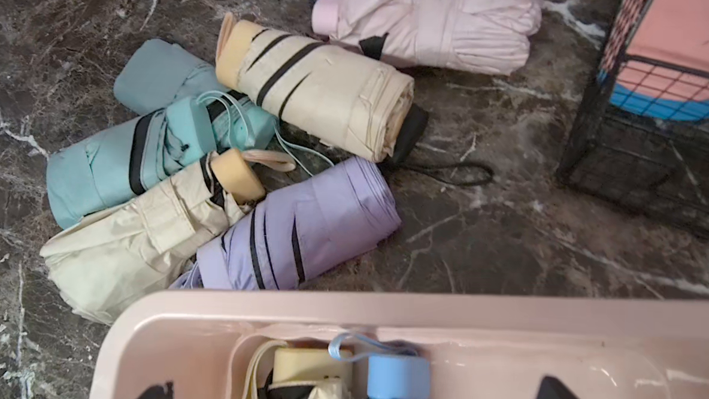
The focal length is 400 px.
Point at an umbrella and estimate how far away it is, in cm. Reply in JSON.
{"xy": [430, 22], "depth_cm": 31.6}
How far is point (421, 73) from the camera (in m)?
0.358
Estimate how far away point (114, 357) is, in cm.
17.8
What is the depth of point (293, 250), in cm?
28.8
